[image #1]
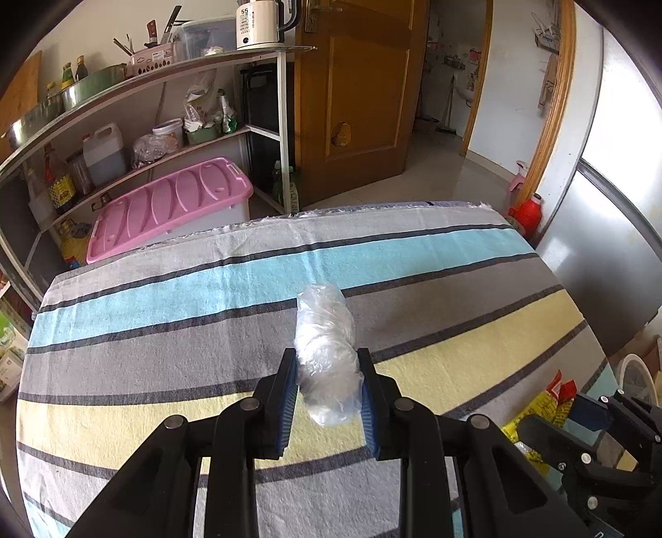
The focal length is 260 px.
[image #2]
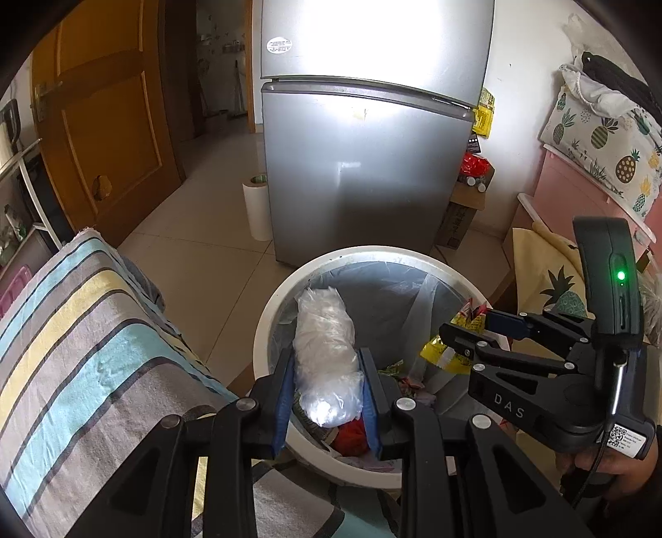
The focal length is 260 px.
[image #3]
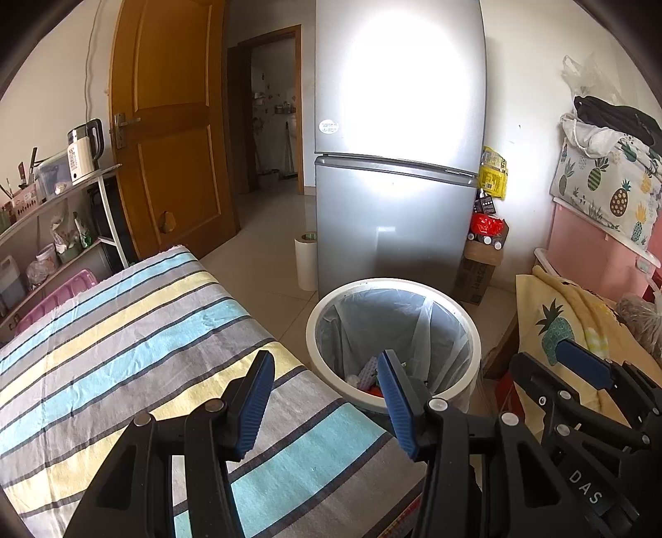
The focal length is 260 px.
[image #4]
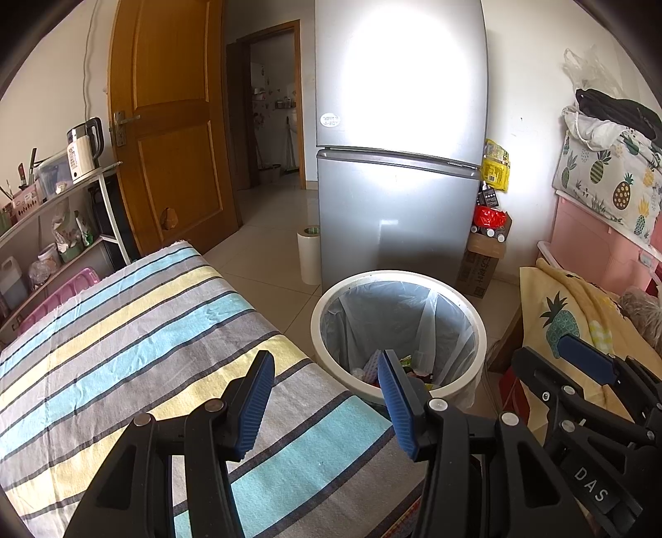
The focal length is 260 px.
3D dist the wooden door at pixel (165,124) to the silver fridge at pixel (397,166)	119 cm
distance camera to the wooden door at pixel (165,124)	90 cm
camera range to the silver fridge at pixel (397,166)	61 cm
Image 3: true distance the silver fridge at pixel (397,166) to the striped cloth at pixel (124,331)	71 cm
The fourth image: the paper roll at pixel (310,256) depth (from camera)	110 cm
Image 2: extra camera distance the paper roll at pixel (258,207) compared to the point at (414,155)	39 cm
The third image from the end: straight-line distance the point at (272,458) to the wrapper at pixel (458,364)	16 cm
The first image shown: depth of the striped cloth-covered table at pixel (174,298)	17 cm
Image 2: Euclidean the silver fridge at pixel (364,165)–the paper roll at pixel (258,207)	47 cm
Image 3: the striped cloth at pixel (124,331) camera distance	26 cm
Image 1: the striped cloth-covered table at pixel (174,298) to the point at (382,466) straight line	18 cm
